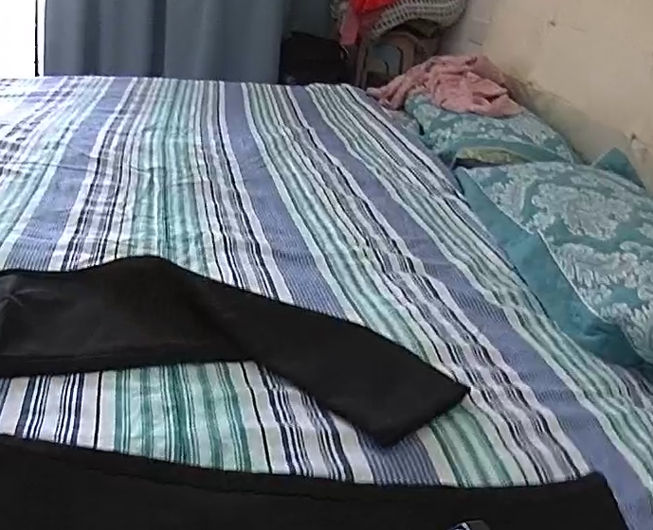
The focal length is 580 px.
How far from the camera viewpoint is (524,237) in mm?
841

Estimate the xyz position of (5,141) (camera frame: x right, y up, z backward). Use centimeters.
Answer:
(-58.3, 25.3, -95.9)

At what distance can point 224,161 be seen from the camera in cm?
103.5

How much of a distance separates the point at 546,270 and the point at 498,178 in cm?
33.5

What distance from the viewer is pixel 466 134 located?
1230 mm

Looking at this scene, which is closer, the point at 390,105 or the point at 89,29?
the point at 390,105

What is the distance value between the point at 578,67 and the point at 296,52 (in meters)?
1.388

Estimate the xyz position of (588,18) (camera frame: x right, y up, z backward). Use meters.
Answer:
(0.668, 0.613, -1.241)

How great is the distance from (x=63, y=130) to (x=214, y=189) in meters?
0.415

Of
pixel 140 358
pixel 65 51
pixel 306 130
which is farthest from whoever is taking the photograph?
pixel 65 51

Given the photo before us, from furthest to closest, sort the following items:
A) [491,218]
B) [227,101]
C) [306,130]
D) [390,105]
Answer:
[390,105]
[227,101]
[306,130]
[491,218]

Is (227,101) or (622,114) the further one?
(227,101)

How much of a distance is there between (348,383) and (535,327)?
296 mm

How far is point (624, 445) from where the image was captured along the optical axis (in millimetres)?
486

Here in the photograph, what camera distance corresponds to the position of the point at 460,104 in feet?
4.635

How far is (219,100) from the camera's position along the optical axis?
148.4 centimetres

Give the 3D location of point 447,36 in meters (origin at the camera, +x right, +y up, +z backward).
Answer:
(0.563, 0.991, -2.367)

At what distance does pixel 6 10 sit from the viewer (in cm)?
250.8

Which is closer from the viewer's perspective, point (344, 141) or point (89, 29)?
point (344, 141)

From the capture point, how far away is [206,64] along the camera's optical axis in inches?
89.43

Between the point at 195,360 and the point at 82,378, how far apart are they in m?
0.099

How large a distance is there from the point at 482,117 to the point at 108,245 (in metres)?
0.969

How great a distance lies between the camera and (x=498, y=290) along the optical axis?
73.0 centimetres
